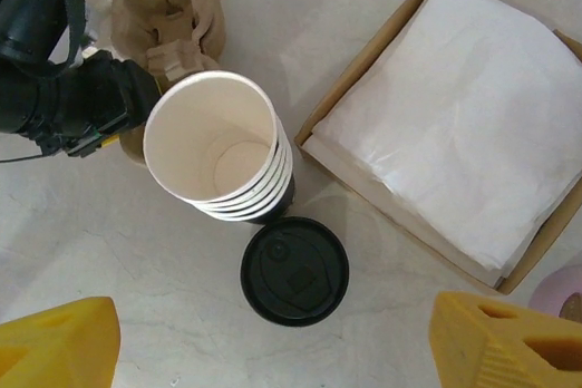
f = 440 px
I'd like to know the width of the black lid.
3.4 inches
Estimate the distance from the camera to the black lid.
13.7 inches
